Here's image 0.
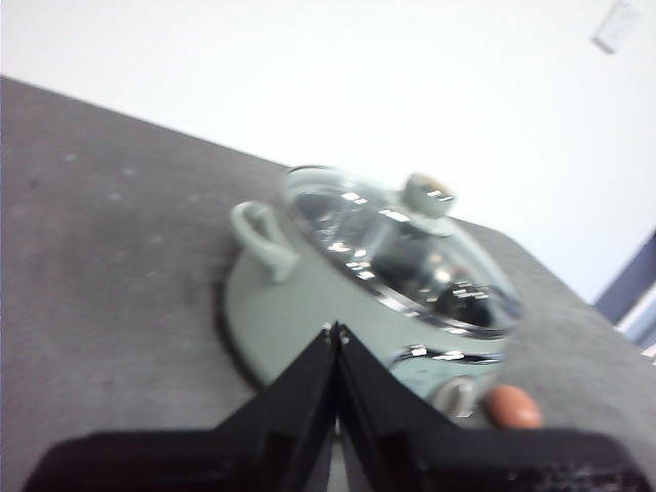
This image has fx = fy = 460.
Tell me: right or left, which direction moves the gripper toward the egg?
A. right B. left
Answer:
A
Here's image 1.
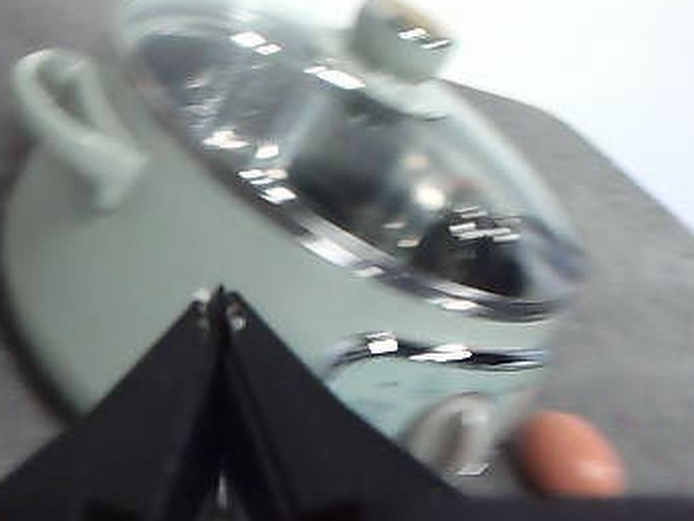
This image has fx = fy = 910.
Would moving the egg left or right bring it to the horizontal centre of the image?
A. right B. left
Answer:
B
